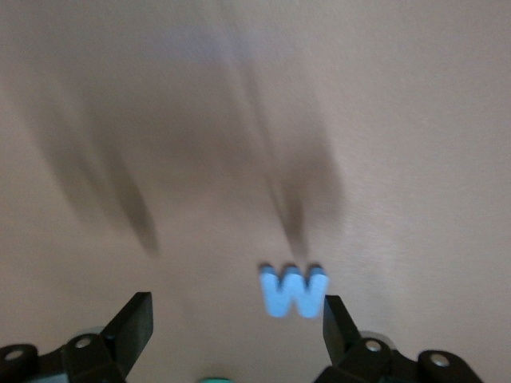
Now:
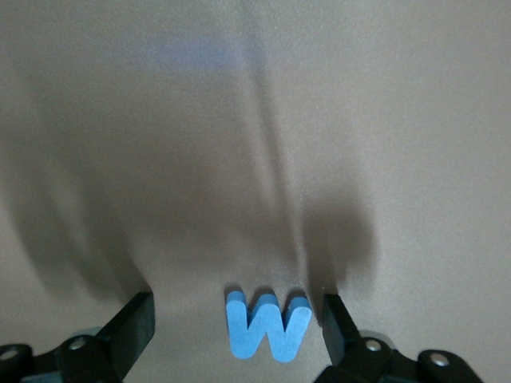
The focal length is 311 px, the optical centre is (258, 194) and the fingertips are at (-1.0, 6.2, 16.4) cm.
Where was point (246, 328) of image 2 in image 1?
[277, 294]
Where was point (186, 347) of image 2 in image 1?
[232, 310]
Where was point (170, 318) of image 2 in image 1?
[217, 289]
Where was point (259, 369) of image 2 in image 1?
[290, 325]
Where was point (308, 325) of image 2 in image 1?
[325, 288]
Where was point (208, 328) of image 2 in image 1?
[247, 294]
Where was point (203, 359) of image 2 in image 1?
[246, 319]
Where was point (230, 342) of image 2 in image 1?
[265, 305]
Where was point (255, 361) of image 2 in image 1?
[286, 319]
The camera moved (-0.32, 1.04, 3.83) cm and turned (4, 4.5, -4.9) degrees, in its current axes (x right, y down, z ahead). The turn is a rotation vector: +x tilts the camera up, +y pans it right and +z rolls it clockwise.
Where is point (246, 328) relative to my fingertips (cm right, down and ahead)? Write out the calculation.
Match in image 1: (277, 294)
Lens distortion: small, but the shift is too small to rely on once the turn is undone
Depth by eye ≈ 13.9 cm
Right of the camera = (x - centre x) · depth / focal length = (246 - 258) · 13.9 / 311 = -0.5 cm
Down from the camera = (y - centre y) · depth / focal length = (328 - 194) · 13.9 / 311 = 6.0 cm
Offset = (right, down, depth) - fingertips = (-0.5, 6.0, 13.9) - (-1.0, 6.2, 16.4) = (0.5, -0.2, -2.5) cm
Between the fingers? yes
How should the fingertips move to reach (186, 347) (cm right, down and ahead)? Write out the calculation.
Match in image 1: (232, 310)
Lens distortion: small, but the shift is too small to rely on once the turn is undone
Depth by eye ≈ 15.0 cm
Right of the camera = (x - centre x) · depth / focal length = (186 - 258) · 15.0 / 311 = -3.5 cm
Down from the camera = (y - centre y) · depth / focal length = (347 - 194) · 15.0 / 311 = 7.4 cm
Offset = (right, down, depth) - fingertips = (-3.5, 7.4, 15.0) - (-1.0, 6.2, 16.4) = (-2.5, 1.2, -1.4) cm
Between the fingers? maybe
